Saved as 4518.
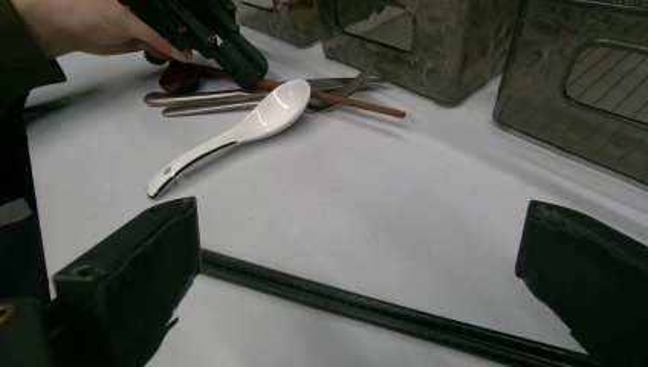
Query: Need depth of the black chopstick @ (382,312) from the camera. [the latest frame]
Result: The black chopstick @ (382,312) sits about 14.1 centimetres away.
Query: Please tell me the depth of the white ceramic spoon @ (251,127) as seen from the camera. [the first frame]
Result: The white ceramic spoon @ (251,127) sits about 23.9 centimetres away.
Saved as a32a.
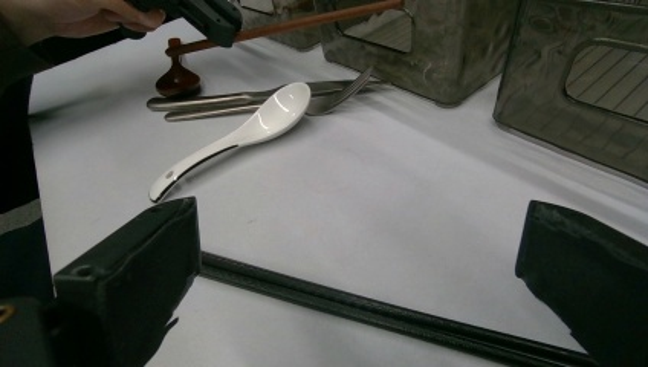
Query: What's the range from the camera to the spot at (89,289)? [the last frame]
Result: It's 5.5 centimetres away.
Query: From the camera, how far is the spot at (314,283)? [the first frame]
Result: Its depth is about 15.7 centimetres.
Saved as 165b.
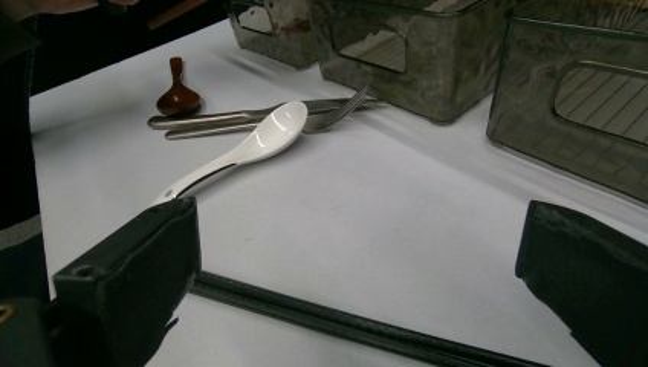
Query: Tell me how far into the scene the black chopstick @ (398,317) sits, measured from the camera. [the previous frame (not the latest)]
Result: Estimated at 13.9 centimetres.
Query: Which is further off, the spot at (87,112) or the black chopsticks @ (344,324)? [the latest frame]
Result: The spot at (87,112).
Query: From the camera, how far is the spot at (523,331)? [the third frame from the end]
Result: Somewhere near 12.8 centimetres.
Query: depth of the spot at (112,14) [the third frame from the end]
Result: Roughly 27.6 centimetres.
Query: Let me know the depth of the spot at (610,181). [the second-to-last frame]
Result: Depth: 16.6 centimetres.
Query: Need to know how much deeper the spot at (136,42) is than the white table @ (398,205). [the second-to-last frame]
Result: It's 29.9 centimetres farther away.
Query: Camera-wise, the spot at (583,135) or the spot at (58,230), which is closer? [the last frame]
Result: Closer: the spot at (583,135)
